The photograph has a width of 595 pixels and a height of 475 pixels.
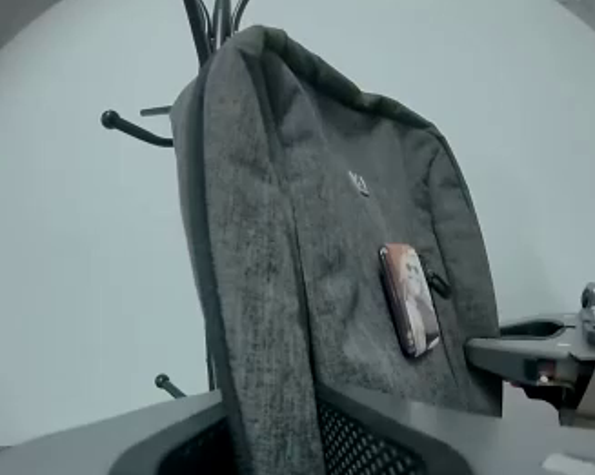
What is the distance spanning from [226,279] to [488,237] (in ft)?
1.895

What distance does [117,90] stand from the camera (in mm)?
669

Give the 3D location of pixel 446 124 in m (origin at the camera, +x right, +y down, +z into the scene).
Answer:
(0.327, -0.249, 0.546)

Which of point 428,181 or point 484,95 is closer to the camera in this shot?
point 428,181

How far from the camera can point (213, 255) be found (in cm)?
9.2

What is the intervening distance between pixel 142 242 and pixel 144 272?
6.7 cm

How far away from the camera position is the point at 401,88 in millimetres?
572

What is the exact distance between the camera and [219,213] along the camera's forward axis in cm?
9.5

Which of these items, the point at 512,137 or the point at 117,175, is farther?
the point at 117,175

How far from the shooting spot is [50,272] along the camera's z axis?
0.596m

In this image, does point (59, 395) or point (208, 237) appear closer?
point (208, 237)

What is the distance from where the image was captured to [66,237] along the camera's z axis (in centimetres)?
60.4

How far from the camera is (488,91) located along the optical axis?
548mm

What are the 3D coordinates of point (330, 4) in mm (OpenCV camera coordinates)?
(97, -650, 640)

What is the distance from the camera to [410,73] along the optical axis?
0.576m

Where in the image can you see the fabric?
(286, 390)

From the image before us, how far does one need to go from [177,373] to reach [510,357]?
1.856ft

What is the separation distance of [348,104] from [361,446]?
0.758 feet
